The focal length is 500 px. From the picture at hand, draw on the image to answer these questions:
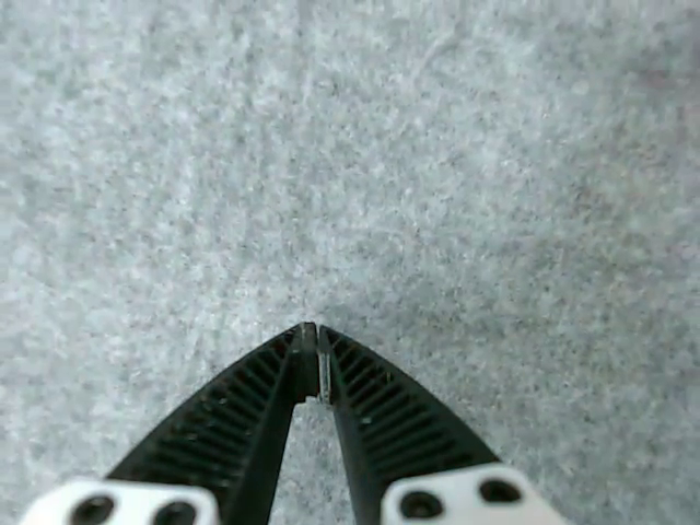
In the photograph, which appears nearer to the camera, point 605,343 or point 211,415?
point 211,415

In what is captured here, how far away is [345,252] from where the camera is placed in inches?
5.25

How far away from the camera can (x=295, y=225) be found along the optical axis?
0.440 ft

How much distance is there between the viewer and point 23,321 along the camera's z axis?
0.142 meters

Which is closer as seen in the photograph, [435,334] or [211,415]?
[211,415]

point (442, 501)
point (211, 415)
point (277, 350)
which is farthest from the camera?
point (277, 350)

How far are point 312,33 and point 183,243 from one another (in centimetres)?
6.6

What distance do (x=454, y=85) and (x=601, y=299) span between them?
0.066 metres

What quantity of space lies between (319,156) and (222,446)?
0.253ft

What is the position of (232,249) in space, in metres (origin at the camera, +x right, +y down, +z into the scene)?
(-0.029, -0.002, 0.136)

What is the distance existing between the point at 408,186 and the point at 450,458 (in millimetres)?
71

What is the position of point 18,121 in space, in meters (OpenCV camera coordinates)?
(-0.089, -0.037, 0.139)

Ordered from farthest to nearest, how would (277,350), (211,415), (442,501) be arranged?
(277,350), (211,415), (442,501)

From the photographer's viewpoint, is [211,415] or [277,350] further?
[277,350]

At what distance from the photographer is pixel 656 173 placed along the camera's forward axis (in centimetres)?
12.4

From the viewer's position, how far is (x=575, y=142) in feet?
0.413

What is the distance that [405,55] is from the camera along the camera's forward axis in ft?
0.422

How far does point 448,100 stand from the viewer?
0.129m

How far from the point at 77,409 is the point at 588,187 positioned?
0.151 meters

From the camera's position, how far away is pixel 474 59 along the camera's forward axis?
128mm

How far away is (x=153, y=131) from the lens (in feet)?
0.445

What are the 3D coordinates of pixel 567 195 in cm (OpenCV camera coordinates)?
(5.8, -1.6, 12.6)

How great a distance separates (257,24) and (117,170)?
0.054 meters
